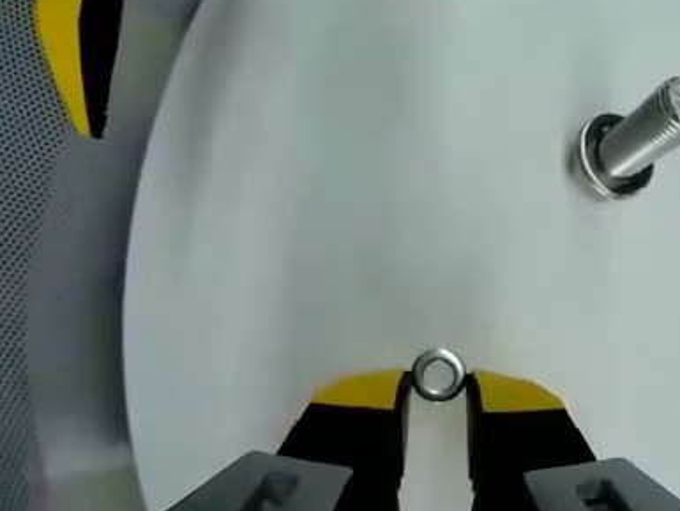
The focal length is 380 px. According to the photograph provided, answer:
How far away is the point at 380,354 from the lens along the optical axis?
0.146 meters

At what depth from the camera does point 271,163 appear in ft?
0.535

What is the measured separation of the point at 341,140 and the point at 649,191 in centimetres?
14.3

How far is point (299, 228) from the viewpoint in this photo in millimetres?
157

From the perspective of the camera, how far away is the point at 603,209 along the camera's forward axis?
0.129 m

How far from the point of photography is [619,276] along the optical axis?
0.126m

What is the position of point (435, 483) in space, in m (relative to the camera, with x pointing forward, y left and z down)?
(0.136, -0.035, 0.099)

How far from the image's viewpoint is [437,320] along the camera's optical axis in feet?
0.465

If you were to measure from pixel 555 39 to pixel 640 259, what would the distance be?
115 mm

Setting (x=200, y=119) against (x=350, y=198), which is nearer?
(x=350, y=198)

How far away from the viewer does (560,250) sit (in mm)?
133

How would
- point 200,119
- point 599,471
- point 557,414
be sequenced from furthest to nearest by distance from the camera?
point 200,119 → point 557,414 → point 599,471

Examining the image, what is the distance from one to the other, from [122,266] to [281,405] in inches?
4.55

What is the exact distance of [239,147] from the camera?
6.61 inches

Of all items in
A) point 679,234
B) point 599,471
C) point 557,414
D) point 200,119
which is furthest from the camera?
point 200,119

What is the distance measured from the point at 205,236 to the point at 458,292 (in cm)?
11.4

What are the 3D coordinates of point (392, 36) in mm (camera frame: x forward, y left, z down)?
(157, -22, -105)

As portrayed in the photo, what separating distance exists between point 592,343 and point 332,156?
137 mm

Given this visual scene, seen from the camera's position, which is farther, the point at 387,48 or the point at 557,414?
the point at 387,48

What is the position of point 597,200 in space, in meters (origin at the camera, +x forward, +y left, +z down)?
(0.130, -0.108, -0.021)

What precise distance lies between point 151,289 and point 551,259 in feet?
0.610

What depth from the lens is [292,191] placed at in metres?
0.159

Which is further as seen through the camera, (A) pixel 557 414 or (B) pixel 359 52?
(B) pixel 359 52
